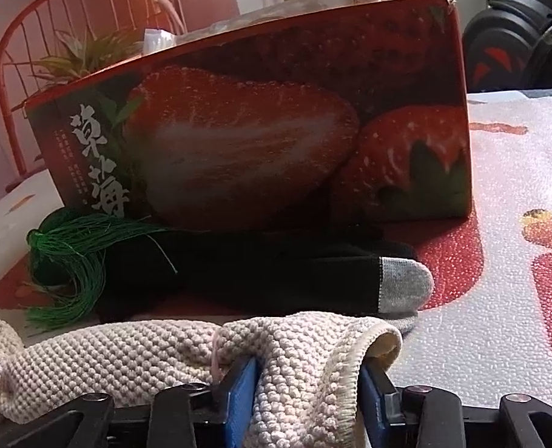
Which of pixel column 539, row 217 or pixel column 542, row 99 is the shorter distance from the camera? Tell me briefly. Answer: Pixel column 539, row 217 is closest.
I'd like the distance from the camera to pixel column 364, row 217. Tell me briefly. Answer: Roughly 278 mm.
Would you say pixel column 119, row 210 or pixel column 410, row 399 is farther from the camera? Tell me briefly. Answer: Pixel column 119, row 210 is deeper.
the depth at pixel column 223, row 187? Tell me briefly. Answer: I'd estimate 296 mm.
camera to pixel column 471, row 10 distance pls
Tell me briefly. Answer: That's 1254 mm.
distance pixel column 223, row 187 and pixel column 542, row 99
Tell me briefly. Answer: It's about 360 mm.
